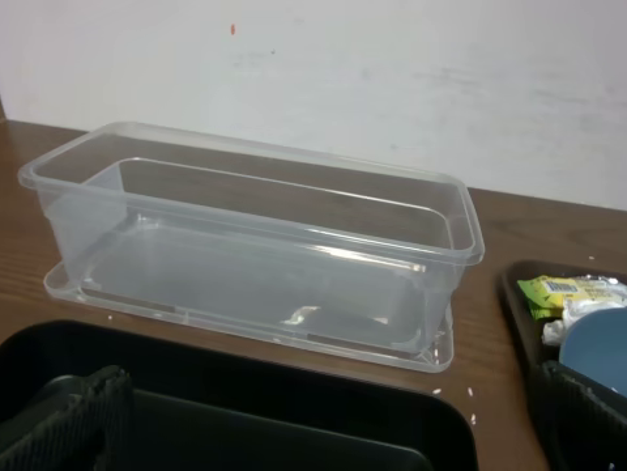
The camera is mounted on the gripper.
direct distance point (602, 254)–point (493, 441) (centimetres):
32.6
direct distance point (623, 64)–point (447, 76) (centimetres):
21.1
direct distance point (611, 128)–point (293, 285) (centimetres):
50.0
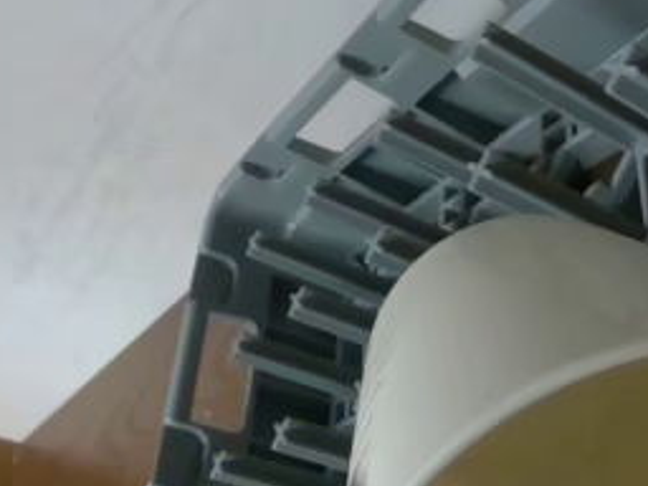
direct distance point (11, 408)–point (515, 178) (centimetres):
106.4
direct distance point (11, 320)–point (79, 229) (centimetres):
24.4
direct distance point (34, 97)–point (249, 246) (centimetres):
22.3
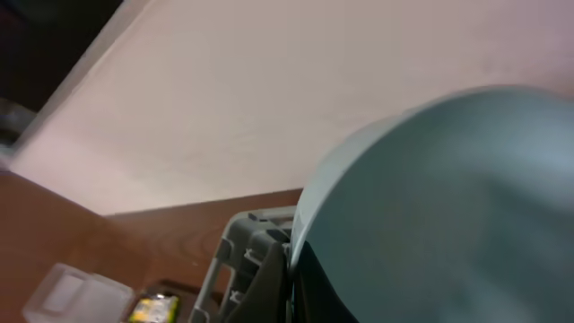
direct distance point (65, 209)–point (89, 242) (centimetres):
15.7
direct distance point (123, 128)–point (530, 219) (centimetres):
58.7
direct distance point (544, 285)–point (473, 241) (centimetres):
3.0
